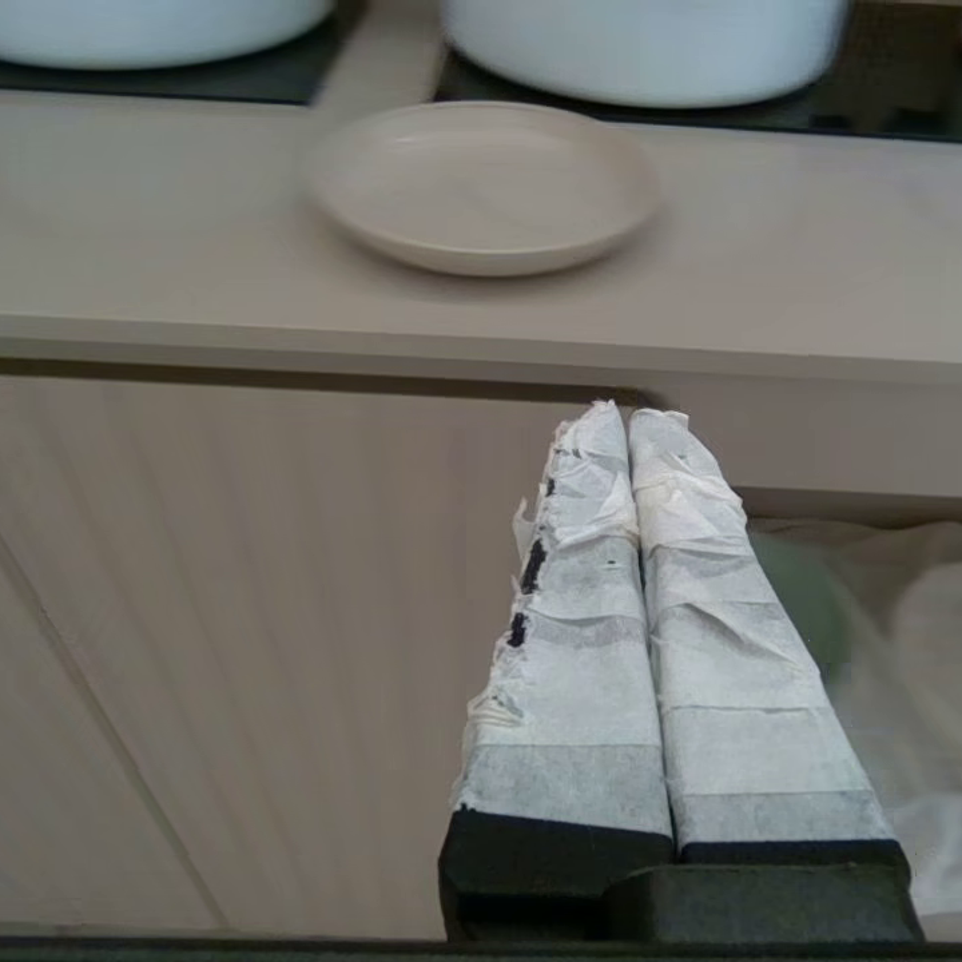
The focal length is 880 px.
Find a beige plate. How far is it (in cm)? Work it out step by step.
Location: (483, 189)
Edges: (311, 189), (658, 189)
Size in the image = 658 - 311 = 347 px
Physical size: about 19.5 cm
Depth = focal length * physical size / size in the image = 880 * 19.5 / 347 = 49.5 cm
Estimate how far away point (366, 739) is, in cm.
68.9
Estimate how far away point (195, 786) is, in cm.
75.2
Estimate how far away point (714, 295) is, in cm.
46.6
